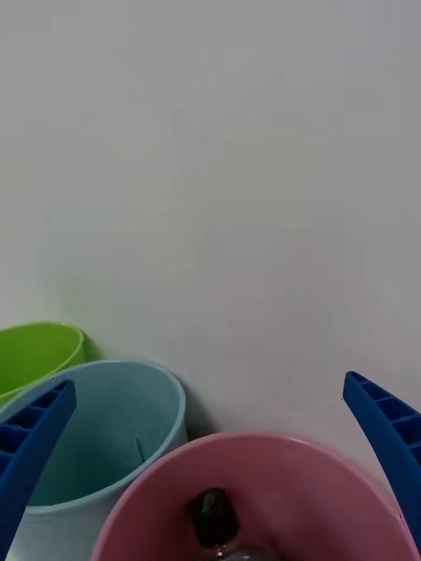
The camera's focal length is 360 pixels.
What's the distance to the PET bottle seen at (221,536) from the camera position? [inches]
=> Maybe 9.8 inches.
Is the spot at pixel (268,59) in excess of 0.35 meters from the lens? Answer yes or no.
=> No
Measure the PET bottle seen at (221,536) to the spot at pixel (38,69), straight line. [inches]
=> It's about 15.8 inches.
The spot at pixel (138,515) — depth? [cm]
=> Depth: 22.1 centimeters.
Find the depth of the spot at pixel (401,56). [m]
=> Roughly 0.145 meters from the viewpoint.
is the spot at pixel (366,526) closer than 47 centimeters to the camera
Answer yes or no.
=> Yes
